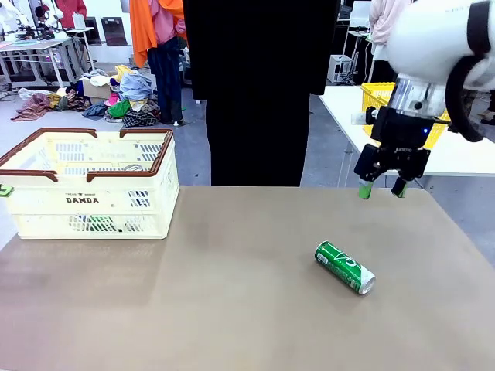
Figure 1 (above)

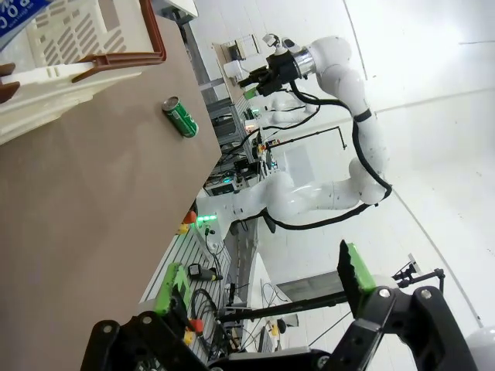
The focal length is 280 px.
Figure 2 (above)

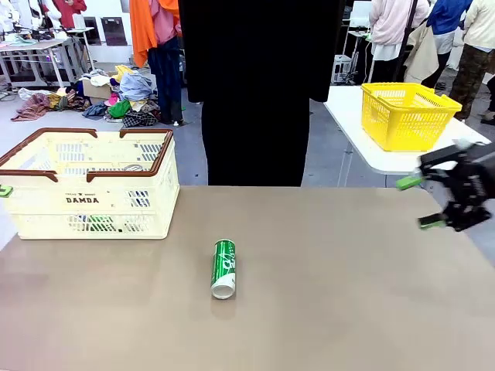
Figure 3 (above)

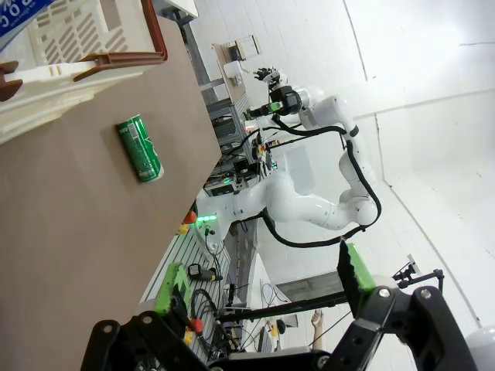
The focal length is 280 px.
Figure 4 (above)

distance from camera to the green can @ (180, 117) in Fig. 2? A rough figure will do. 29 in
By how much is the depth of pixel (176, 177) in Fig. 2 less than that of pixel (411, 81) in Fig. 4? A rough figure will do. 120 in
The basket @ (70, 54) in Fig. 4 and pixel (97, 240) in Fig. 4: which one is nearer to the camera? the basket @ (70, 54) in Fig. 4
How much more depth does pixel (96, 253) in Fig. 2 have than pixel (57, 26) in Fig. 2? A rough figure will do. 4 in
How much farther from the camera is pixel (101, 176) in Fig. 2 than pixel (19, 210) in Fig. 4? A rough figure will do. 7 in
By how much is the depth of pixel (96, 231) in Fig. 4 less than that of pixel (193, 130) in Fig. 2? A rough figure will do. 16 in
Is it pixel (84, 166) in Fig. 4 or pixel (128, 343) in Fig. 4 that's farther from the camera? pixel (84, 166) in Fig. 4
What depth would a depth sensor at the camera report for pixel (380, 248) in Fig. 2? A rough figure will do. 128 in
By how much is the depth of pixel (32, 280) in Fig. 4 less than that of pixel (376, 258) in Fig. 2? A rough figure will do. 114 in
